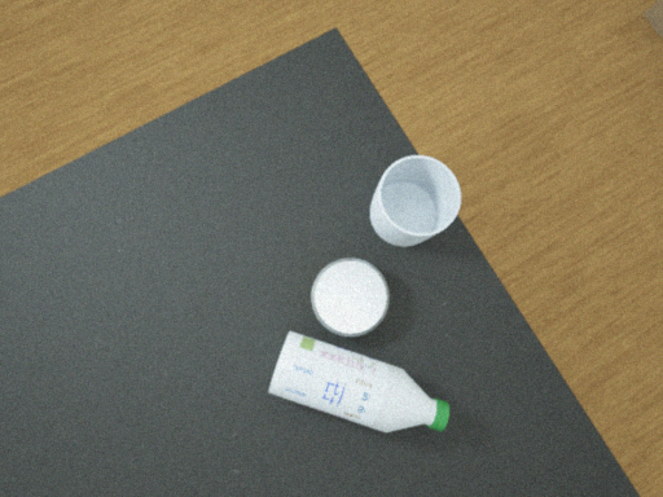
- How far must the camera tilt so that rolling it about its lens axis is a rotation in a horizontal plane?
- 9 deg.
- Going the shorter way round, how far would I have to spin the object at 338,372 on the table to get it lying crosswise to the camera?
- 18 deg.
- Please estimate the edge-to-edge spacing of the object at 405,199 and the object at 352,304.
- 37 mm.
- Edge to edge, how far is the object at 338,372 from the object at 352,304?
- 13 mm.
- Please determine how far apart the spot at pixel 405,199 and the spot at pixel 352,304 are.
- 146 mm.
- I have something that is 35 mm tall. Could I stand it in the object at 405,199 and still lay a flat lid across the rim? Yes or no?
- Yes.
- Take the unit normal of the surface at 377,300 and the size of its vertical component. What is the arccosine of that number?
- 0 deg.
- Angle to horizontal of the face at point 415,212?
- 0 deg.
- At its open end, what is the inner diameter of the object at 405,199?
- 80 mm.
